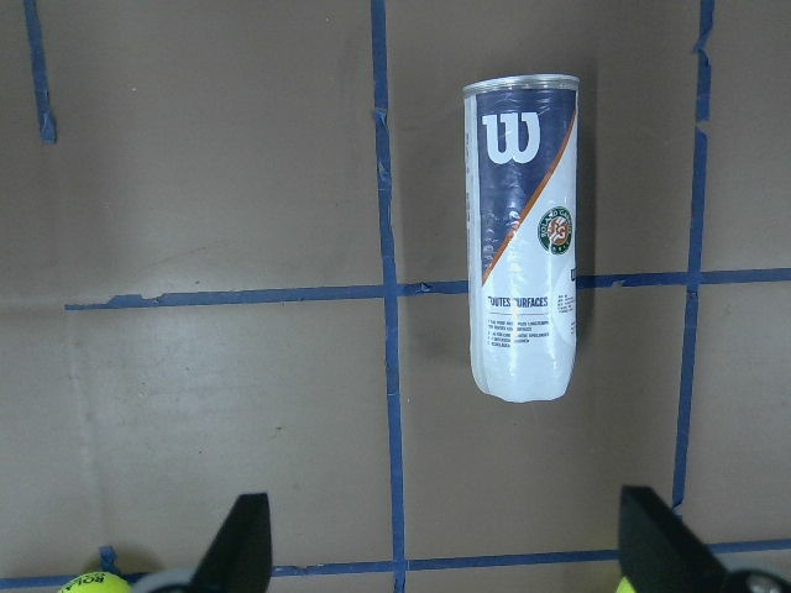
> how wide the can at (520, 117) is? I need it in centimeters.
6.9
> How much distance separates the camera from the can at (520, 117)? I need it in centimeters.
35.2
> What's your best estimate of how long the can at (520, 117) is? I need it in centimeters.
20.9
